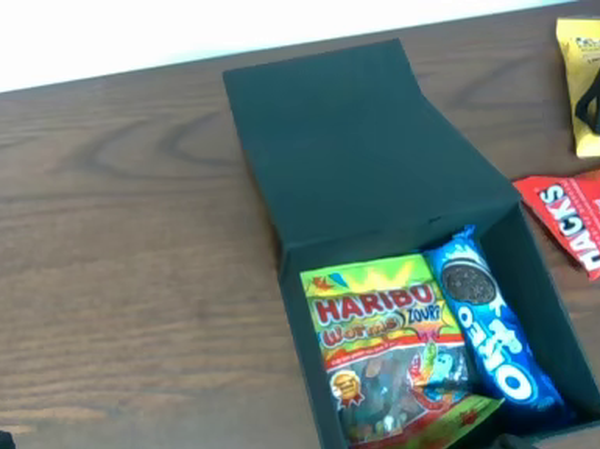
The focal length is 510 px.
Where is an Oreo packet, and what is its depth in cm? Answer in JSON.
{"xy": [515, 381], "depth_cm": 40.3}
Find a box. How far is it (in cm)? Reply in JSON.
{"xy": [376, 181], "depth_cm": 43.7}
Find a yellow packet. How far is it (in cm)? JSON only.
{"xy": [594, 39], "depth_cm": 54.5}
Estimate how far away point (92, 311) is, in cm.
46.2
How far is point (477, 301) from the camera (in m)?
0.419
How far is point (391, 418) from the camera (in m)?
0.401
